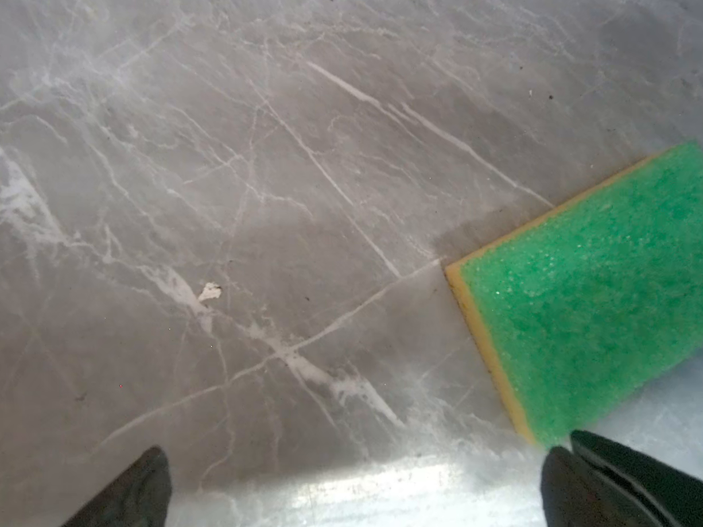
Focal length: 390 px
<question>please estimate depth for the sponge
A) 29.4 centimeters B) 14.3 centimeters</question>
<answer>B) 14.3 centimeters</answer>
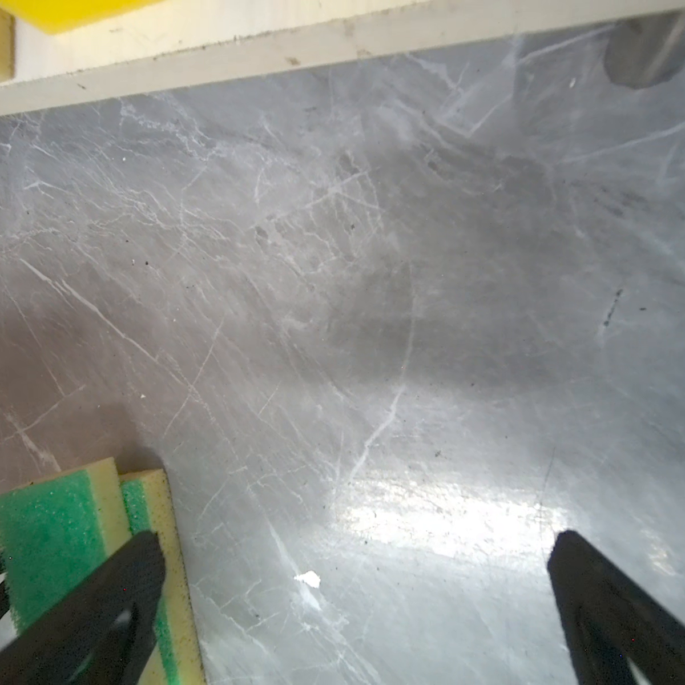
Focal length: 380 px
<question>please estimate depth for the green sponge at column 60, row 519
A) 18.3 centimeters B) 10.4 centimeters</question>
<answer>A) 18.3 centimeters</answer>
